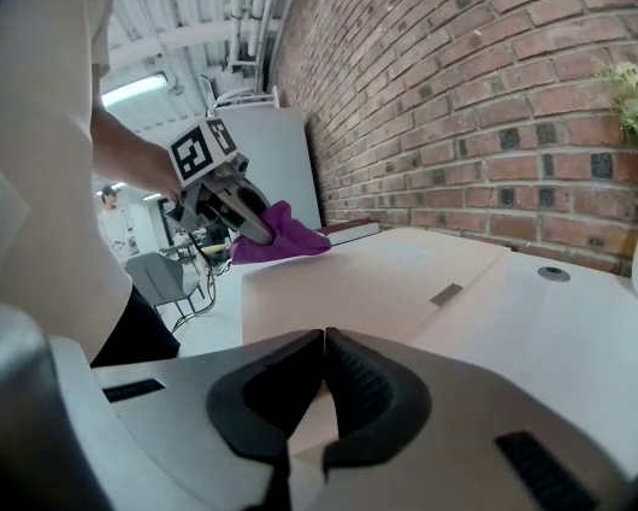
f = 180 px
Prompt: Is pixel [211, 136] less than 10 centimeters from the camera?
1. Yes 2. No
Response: 2.

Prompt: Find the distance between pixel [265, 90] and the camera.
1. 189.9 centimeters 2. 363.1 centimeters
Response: 1.

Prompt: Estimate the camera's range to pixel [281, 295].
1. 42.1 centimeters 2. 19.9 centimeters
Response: 2.

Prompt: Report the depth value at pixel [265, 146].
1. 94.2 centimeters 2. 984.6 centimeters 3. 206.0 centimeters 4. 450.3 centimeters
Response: 1.

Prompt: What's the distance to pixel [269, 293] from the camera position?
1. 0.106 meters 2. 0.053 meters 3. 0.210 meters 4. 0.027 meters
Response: 3.

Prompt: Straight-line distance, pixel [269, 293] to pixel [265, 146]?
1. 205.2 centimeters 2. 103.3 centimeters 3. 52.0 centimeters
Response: 2.

